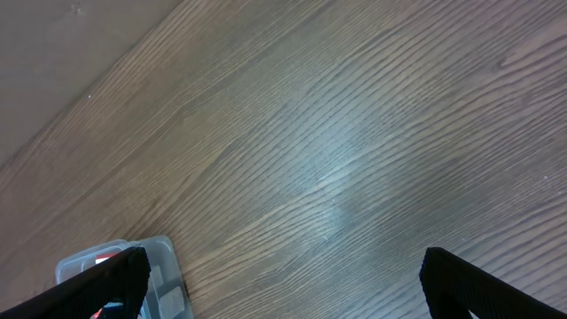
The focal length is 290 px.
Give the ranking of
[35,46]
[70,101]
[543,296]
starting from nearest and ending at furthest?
[543,296] < [35,46] < [70,101]

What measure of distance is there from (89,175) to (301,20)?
45.5 centimetres

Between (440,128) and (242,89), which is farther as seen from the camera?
(242,89)

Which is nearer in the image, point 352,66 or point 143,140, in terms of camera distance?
point 352,66

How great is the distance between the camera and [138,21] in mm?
465

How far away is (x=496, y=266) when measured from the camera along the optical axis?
340mm

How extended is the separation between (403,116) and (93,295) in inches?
14.93

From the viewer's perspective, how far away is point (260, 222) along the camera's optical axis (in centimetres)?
42.5

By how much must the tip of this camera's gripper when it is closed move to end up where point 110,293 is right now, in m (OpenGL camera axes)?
(-0.045, -0.001, 0.019)

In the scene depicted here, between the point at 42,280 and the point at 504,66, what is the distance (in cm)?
82.2

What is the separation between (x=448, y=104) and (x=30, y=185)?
739mm

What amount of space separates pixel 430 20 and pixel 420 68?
6.3 centimetres

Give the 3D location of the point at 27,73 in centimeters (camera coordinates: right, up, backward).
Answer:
(-39.1, 13.0, -43.8)

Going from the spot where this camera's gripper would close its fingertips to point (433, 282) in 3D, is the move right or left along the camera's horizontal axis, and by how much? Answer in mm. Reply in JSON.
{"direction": "right", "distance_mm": 47}

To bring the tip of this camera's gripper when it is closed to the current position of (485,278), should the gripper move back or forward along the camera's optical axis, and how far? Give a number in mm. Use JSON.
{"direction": "back", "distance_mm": 26}

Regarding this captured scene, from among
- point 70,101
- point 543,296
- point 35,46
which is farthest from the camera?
point 70,101

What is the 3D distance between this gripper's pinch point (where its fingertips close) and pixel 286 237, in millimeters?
328

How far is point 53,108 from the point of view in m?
0.524

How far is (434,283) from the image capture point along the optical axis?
0.286 ft

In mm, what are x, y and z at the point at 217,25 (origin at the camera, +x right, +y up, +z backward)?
(-101, 212, -456)

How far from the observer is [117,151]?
19.81 inches

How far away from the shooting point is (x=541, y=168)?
0.331 m

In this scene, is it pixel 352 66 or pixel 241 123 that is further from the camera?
pixel 241 123

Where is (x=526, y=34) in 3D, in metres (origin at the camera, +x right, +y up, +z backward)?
(0.294, 0.148, -0.340)

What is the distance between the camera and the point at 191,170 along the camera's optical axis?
18.13 inches

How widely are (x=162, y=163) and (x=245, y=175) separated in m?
0.151

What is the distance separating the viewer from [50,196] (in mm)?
541
